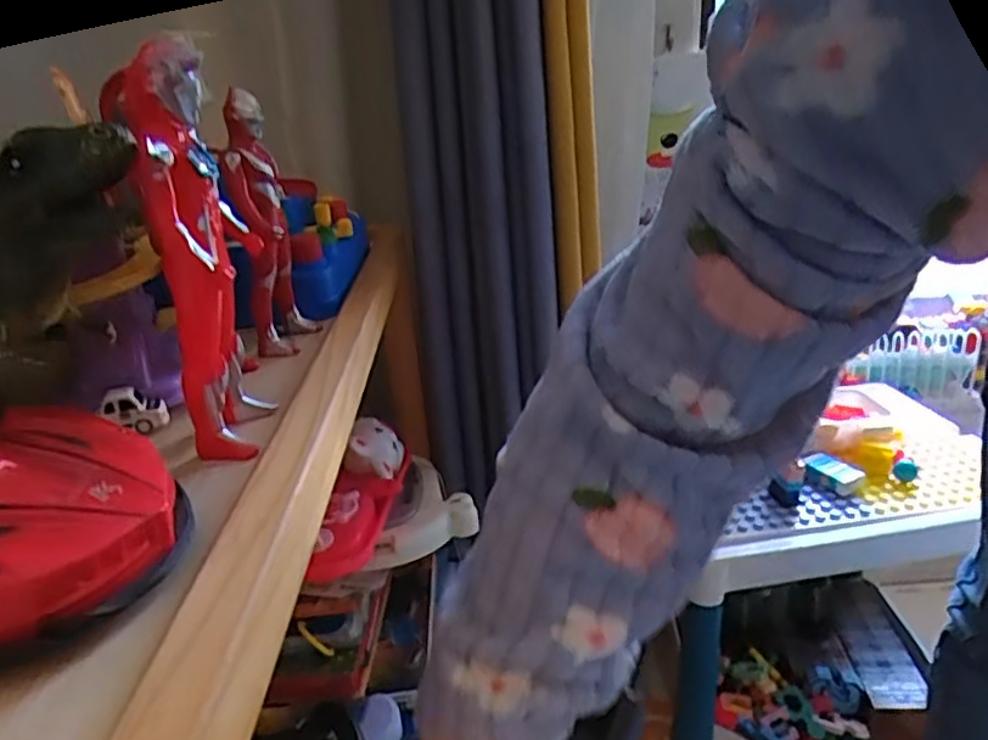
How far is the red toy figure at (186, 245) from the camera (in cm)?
25.9
